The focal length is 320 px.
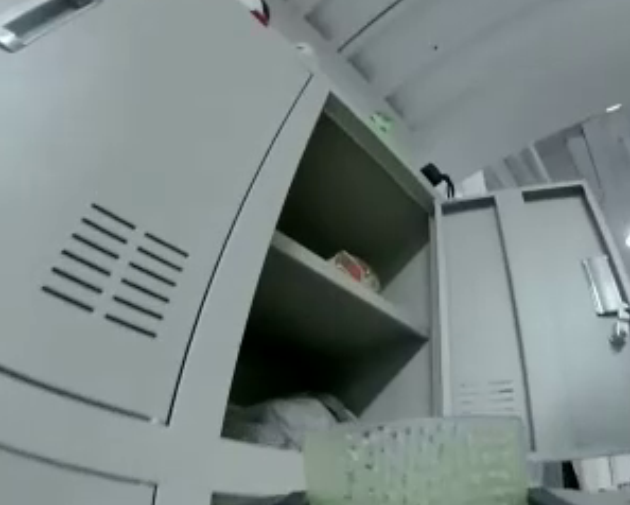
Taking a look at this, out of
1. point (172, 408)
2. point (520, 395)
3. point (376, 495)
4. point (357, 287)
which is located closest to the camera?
point (376, 495)

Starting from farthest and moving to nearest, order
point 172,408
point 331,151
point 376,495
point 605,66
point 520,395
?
point 605,66 → point 331,151 → point 520,395 → point 172,408 → point 376,495

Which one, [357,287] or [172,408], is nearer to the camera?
[172,408]

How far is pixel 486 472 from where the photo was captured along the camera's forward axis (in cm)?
5.7

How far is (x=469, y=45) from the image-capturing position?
3.982 ft

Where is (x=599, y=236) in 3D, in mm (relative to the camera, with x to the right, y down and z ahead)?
(396, -48, 353)

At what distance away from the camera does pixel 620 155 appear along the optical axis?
3.16m

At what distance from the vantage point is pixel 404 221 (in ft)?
1.83

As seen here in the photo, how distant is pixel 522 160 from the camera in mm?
3680

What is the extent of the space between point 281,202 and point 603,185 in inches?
208.71

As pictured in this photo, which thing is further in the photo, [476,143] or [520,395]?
[476,143]

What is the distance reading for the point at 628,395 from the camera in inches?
8.31

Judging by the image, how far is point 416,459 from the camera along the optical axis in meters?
0.06

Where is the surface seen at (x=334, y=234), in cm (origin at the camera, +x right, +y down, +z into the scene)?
(3.4, -3.3, 60.1)

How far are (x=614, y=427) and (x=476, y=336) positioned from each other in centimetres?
19.7

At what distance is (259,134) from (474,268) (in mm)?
324

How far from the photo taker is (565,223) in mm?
393

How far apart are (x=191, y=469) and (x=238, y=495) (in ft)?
0.11

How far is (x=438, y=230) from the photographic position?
48.4 cm

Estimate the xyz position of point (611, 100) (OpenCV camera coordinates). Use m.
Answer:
(1.063, -0.681, 0.905)

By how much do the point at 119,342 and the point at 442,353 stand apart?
32.8cm

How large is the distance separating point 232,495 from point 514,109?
1.55m

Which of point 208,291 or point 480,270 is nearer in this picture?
point 208,291
